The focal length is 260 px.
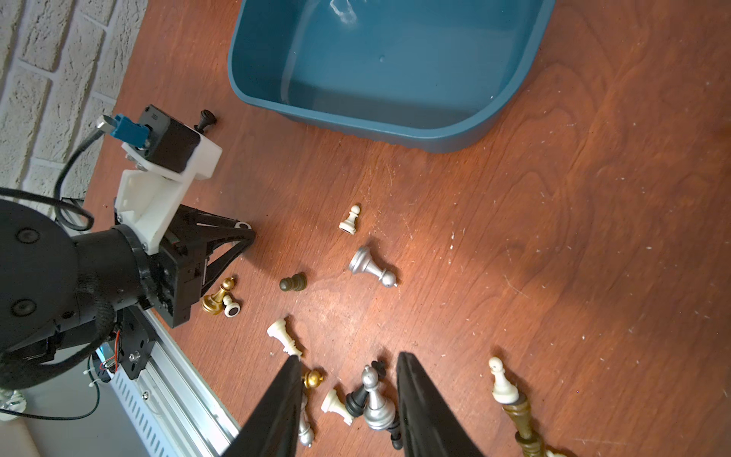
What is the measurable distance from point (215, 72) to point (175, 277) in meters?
0.279

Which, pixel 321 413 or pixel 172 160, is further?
pixel 321 413

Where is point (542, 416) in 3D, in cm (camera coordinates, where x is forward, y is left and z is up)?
(16.9, -12.4, -11.8)

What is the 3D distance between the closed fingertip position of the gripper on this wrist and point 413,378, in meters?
0.024

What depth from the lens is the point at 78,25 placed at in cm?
45.4

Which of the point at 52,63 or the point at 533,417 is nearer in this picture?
the point at 533,417

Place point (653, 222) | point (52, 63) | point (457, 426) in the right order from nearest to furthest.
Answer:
point (457, 426) < point (653, 222) < point (52, 63)

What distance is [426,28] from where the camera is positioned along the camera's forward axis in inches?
8.64

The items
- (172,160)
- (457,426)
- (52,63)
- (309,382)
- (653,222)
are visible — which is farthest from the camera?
(52,63)

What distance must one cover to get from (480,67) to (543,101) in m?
0.052

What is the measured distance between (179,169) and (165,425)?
32.6 centimetres

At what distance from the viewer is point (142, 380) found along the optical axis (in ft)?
1.159

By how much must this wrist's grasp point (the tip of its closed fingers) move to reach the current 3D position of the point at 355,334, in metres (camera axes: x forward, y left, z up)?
(0.135, 0.000, -0.041)

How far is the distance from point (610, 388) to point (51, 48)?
0.828 metres

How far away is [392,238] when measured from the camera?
8.76 inches

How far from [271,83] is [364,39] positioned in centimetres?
10.5

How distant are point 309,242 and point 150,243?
0.422 ft

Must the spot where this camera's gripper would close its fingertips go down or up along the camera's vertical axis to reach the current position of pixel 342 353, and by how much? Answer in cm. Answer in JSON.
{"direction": "down", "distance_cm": 5.9}

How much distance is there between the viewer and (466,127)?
0.143 meters

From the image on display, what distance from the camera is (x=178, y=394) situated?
1.063 ft

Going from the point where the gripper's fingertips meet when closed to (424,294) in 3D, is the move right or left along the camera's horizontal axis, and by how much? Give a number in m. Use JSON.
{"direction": "right", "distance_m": 0.056}

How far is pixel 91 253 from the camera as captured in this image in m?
0.189

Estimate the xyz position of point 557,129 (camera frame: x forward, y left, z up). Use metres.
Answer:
(0.177, -0.141, 0.062)

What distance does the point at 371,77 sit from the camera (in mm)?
238

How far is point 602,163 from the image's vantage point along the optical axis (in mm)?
166

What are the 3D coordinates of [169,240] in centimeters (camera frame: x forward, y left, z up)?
(20.8, 14.9, -1.2)
